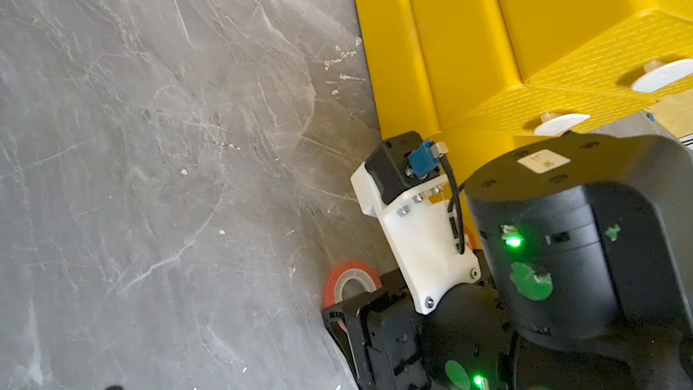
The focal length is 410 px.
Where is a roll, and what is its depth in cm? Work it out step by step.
Position in the image: (349, 277)
Endpoints: (323, 289), (375, 271)
Size in the image = √((375 − 323)² + (289 − 271)²) = 55 px
Physical size ≈ 4.7 cm
Distance = focal length × physical size ÷ size in the image = 410 × 4.7 ÷ 55 = 35.0 cm
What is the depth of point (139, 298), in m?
0.265
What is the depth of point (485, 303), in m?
0.219
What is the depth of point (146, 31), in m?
0.318
